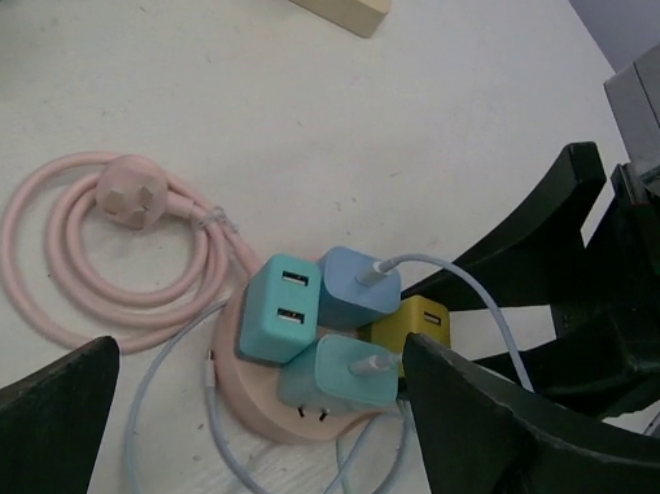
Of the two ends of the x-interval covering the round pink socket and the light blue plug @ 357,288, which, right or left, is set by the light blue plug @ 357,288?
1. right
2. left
1
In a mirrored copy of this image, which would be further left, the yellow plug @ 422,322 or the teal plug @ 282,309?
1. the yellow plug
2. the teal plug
1
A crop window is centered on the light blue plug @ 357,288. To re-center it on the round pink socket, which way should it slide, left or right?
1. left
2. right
1
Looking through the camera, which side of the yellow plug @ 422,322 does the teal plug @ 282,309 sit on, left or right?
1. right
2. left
2
